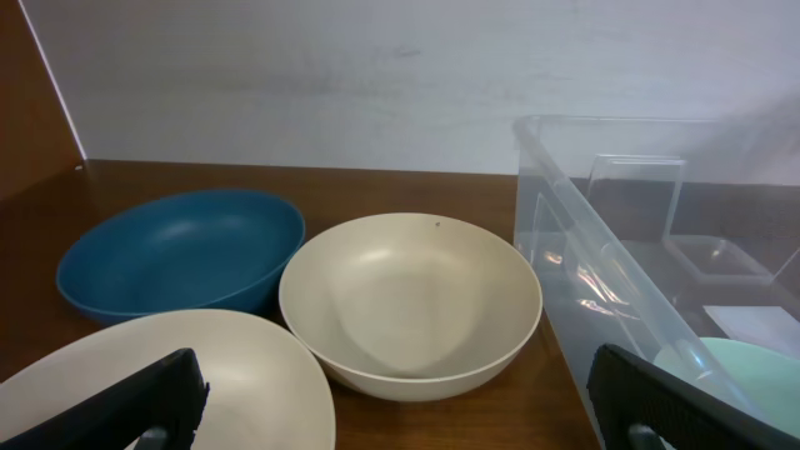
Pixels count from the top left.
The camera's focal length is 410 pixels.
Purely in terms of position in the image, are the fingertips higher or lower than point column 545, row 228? In the image, the fingertips appear lower than point column 545, row 228.
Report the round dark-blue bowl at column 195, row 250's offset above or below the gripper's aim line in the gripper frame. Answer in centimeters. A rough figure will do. You'd move 14 centimeters down.
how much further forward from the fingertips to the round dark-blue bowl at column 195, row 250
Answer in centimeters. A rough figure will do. Close to 30 centimeters.
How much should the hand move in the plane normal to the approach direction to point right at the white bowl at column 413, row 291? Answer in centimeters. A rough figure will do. Shift 1 centimeter right and 15 centimeters down.
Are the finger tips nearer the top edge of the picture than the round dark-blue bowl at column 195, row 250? No.
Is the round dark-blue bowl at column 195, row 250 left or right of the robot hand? Left, judging by the image.
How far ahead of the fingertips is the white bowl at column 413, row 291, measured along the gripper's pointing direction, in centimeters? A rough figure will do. Roughly 24 centimeters.
